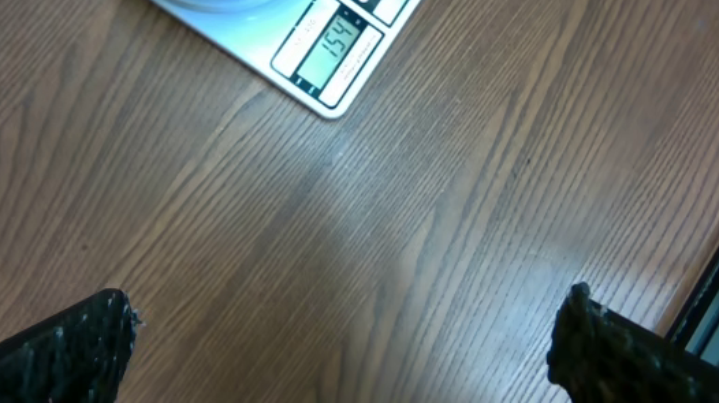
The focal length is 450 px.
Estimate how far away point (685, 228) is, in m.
0.349
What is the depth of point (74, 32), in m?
0.316
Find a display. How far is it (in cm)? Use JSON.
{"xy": [328, 52], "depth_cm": 31.2}
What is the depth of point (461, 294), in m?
0.329
